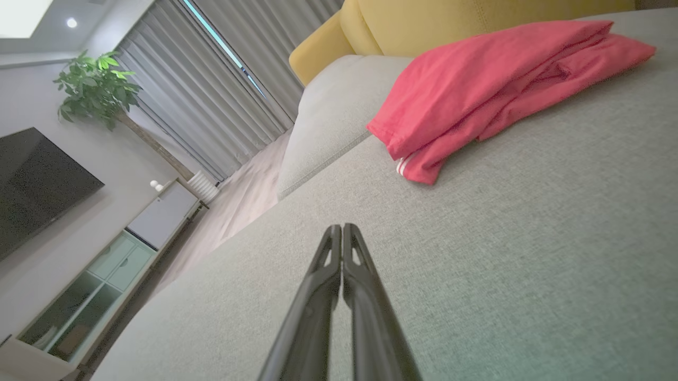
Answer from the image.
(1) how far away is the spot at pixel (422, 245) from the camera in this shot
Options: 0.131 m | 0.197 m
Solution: 0.197 m
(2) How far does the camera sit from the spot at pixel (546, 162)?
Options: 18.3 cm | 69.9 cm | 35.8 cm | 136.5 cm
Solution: 18.3 cm
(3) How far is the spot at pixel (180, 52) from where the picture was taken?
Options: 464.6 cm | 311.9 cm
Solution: 311.9 cm
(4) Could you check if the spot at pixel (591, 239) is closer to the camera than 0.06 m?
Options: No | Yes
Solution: No
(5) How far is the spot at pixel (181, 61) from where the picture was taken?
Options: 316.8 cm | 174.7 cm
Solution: 316.8 cm
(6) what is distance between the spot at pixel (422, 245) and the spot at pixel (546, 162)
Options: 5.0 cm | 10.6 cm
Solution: 10.6 cm
